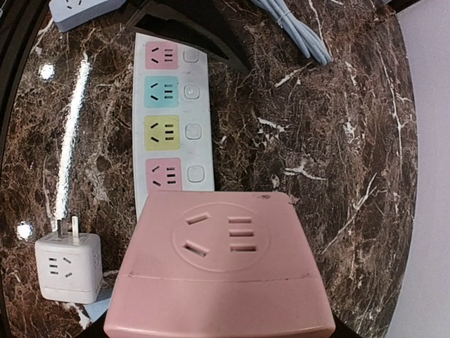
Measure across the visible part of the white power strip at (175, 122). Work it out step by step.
Physical span: about 7.7 cm
Endpoints: (132, 125), (210, 121)
Span in the image = sqrt((210 - 132)^2 + (125 - 121)^2) = 78 px
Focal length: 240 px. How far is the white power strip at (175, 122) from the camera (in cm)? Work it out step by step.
Depth = focal length * physical span / span in the image = 240 * 7.7 / 78 = 23.7 cm
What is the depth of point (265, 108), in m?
0.292
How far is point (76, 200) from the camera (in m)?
0.225
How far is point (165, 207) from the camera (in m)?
0.086
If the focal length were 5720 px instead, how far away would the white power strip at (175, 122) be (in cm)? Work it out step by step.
Depth = focal length * physical span / span in the image = 5720 * 7.7 / 78 = 564.7 cm
